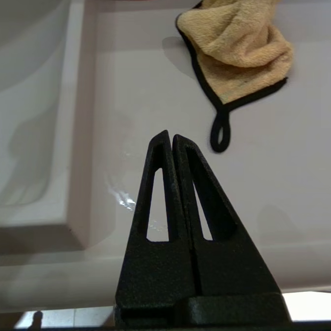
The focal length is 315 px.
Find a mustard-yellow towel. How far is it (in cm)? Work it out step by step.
Pixel: (238, 42)
Edges: (195, 72), (290, 44)
Size in the image = √((290 − 195)² + (72 − 44)²) = 99 px
Physical size ≈ 10.2 cm
Depth = focal length × physical size ÷ size in the image = 315 × 10.2 ÷ 99 = 32.5 cm
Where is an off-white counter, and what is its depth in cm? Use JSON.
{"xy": [325, 149], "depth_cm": 29.7}
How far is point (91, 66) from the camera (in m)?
0.336
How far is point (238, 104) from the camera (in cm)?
32.4
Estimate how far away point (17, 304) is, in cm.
24.5
